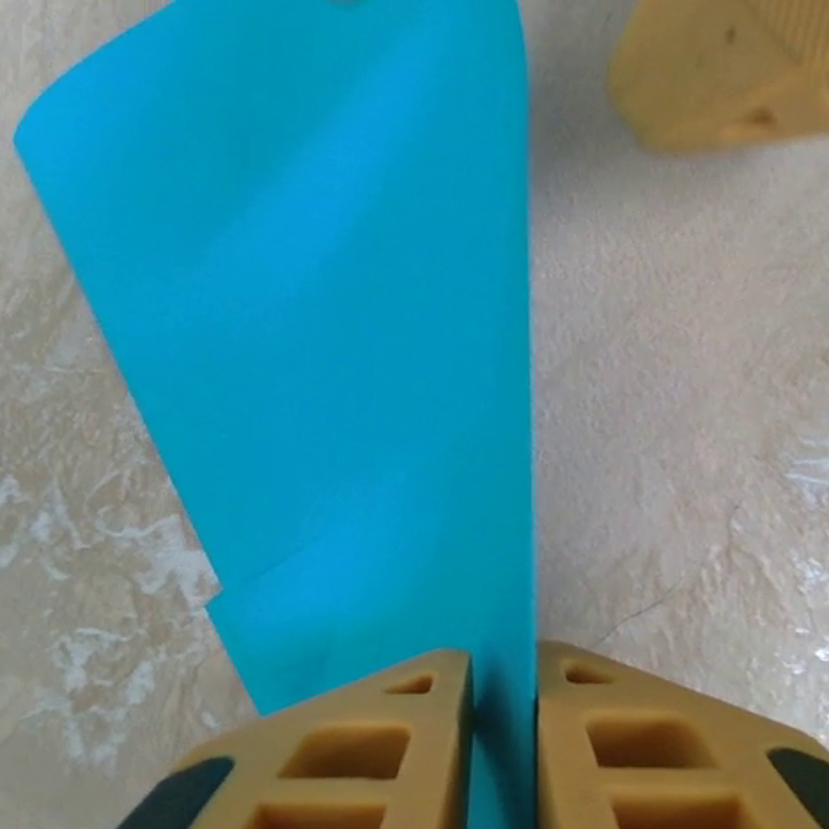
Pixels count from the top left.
If the end effector travels 2 centimeters straight along where it's pointed, does it stop short of the paper plane at 319,319?
Answer:
yep
Do you need to move left to be aligned with the paper plane at 319,319?
Answer:
yep
camera image wise should i go up or down to be aiming at the paper plane at 319,319
Tell me briefly.
Answer:
Nudge it up.
